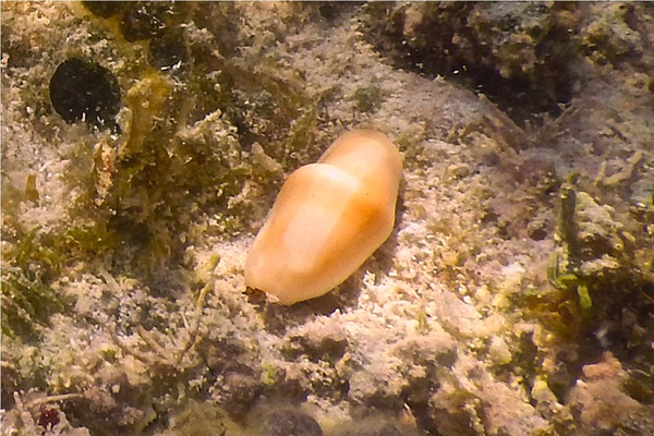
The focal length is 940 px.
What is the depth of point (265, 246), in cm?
12.0
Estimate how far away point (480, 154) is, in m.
0.129
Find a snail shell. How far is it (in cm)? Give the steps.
Position in the image: (326, 219)
Endpoints: (267, 293), (389, 141)
Size in pixels = sqrt((389 - 267)^2 + (293 - 141)^2) = 195 px
Actual size ≈ 2.5 cm
Depth = focal length * actual size / size in pixels = 940 * 2.5 / 195 = 12.1 cm
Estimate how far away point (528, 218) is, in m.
0.125
